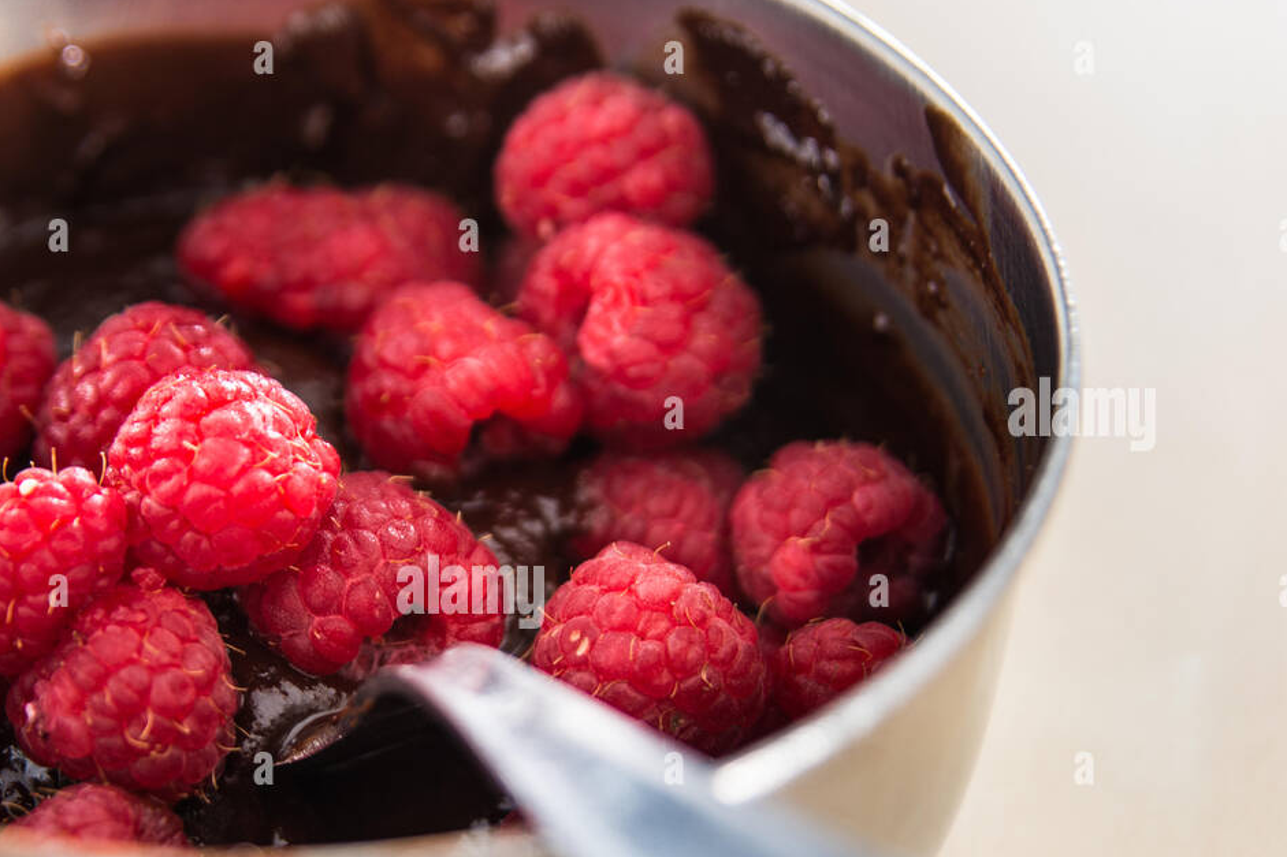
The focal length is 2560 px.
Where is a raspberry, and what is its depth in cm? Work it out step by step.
Position in the image: (322, 252)
Opposite edges: (179, 259), (475, 252)
Apparent size = √((475 - 179)² + (259 - 252)²) = 296 px
Physical size ≈ 2.8 cm
Depth = focal length · physical size / apparent size = 2560 · 2.8 / 296 = 24.2 cm
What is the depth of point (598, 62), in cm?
24.2
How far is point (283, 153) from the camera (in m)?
0.253
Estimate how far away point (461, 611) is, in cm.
21.1
